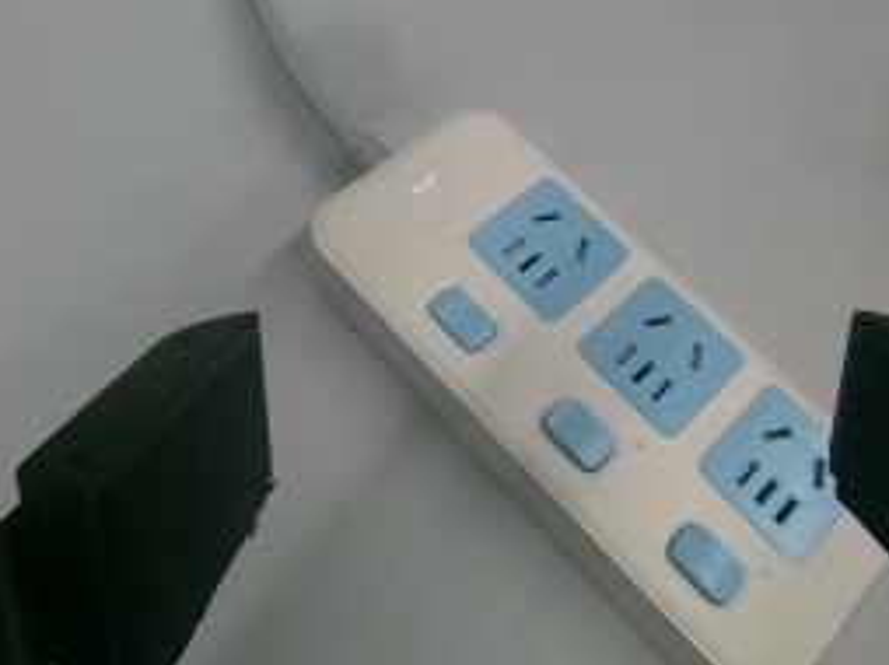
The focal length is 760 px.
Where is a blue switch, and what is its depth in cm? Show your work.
Position in the image: (575, 432)
Endpoints: (552, 406), (606, 461)
Size in pixels = √((606 − 552)² + (461 − 406)²) = 77 px
Actual size ≈ 1.9 cm
Distance = focal length × actual size ÷ size in pixels = 760 × 1.9 ÷ 77 = 18.8 cm
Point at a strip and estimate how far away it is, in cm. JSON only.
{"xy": [600, 386], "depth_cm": 19.4}
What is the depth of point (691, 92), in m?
0.279
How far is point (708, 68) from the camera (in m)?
0.286
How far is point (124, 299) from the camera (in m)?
0.217
